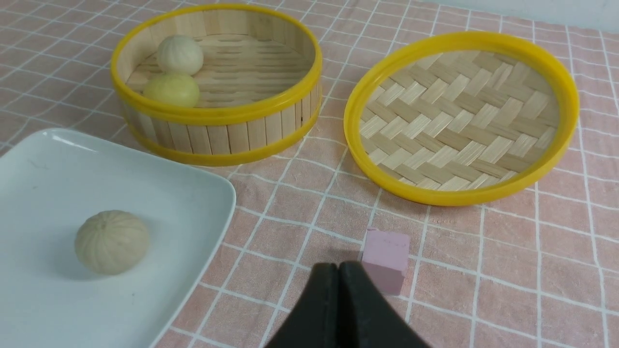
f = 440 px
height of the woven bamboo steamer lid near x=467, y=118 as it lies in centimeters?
7.9
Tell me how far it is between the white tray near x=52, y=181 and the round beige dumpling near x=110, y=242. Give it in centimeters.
14.0
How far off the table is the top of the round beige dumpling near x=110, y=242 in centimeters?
4.1
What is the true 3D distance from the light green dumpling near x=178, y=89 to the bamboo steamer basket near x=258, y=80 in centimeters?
9.8
